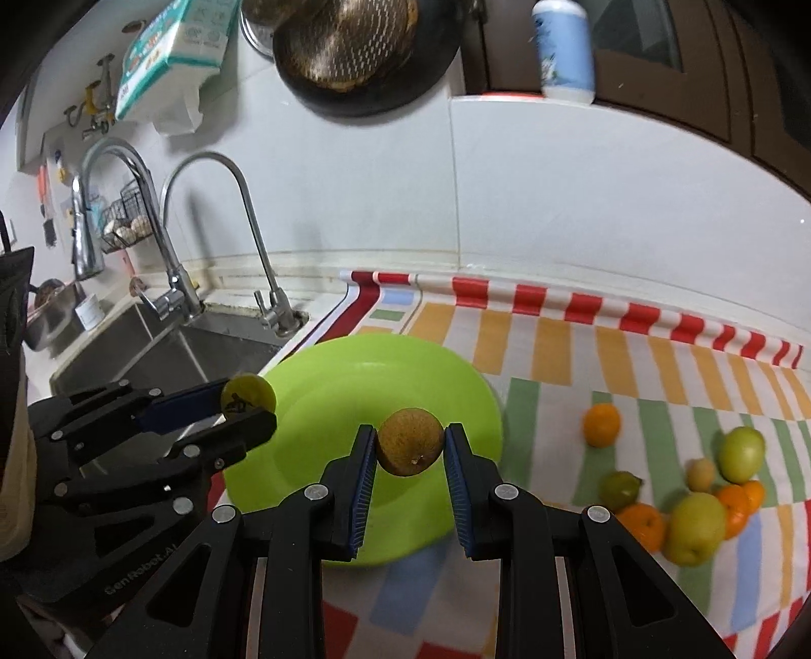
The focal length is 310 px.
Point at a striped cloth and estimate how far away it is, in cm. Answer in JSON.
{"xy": [557, 356], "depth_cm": 29.2}
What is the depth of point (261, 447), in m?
0.22
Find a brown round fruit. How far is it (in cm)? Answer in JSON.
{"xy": [409, 442], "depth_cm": 11.1}
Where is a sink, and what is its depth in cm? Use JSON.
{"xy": [151, 356], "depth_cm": 42.6}
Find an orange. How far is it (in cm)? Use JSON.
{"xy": [601, 425], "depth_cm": 19.4}
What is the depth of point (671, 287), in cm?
27.2
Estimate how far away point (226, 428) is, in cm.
11.6
